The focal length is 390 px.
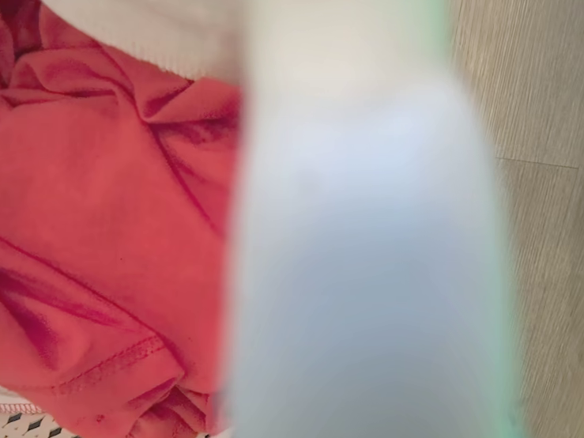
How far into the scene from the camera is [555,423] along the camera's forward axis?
0.374 meters

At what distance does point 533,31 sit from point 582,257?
0.213m

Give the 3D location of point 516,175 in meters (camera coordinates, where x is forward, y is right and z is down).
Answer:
(0.340, 0.208, -0.041)

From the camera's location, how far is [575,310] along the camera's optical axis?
348mm

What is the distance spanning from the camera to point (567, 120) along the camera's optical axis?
1.058 ft

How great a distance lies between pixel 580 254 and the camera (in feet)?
1.103

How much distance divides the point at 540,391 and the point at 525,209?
19.3 centimetres

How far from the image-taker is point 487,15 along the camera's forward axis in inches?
12.94

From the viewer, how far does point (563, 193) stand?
332 mm

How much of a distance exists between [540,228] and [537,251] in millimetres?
22

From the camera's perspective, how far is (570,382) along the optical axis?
36.2 centimetres

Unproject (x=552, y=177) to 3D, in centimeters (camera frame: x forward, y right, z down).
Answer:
(33.2, 24.0, -3.9)

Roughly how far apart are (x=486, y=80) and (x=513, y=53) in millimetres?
32

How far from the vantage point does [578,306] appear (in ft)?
1.136

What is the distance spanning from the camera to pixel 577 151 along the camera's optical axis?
0.323 meters

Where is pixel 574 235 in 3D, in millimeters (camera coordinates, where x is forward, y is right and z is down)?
(335, 265, 16)
